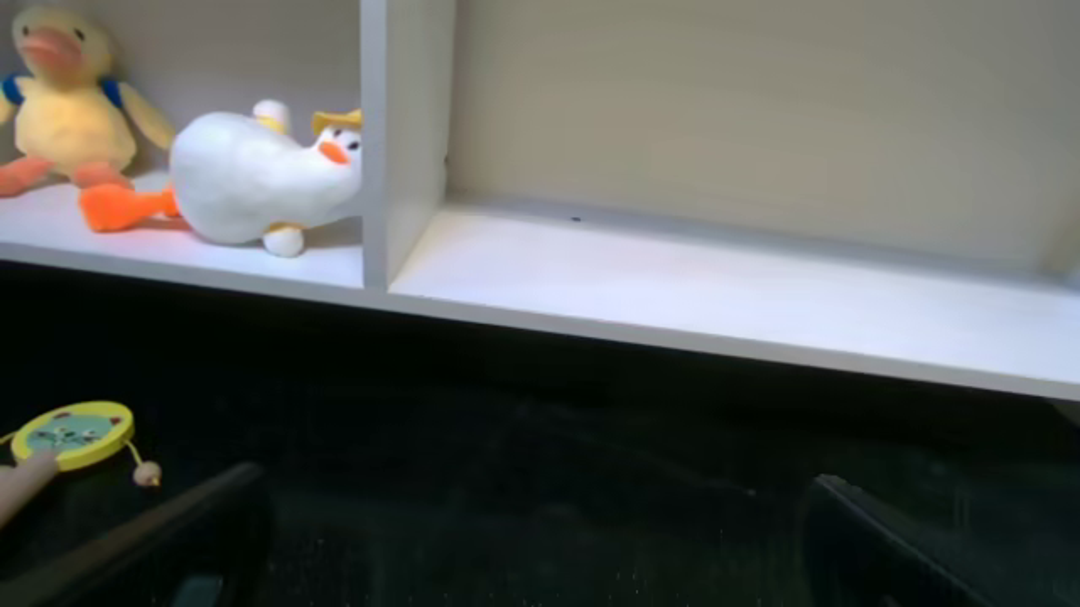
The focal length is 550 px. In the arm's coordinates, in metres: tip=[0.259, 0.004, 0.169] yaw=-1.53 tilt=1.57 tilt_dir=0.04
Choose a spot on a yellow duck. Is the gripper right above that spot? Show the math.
Yellow duck: at (70, 103)
Spot straight below the gripper: below the image
Offset right in the image ≈ -0.319 m
Offset up in the image ≈ 0.312 m
Image right, in the arm's axes = (cos(yaw), sin(yaw)) = (cos(-1.53), sin(-1.53)) = (0.041, -0.999)
Image up, in the arm's axes = (-sin(yaw), cos(yaw)) = (0.999, 0.041)
Move = offset right * image right + offset up * image up = -0.319 * (0.041, -0.999) + 0.312 * (0.999, 0.041) = (0.299, 0.331) m
New position = tip + move = (0.259, 0.004) + (0.299, 0.331) = (0.558, 0.335) m
Length of the move = sqrt(0.299^2 + 0.331^2) = 0.446 m
Lined up (within 0.02 m)? 0.446 >= 0.02, so no
